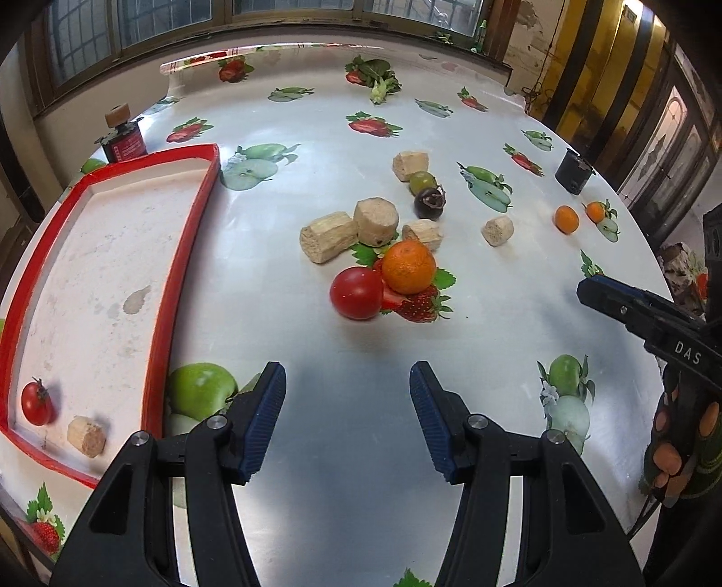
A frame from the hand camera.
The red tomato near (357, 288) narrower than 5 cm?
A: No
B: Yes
B: Yes
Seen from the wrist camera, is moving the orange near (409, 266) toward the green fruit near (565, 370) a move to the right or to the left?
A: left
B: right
B: right
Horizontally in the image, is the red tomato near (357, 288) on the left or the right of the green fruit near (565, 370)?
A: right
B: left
B: left
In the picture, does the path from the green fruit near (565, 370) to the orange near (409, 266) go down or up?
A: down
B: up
B: up
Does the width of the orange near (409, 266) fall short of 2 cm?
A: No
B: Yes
A: No
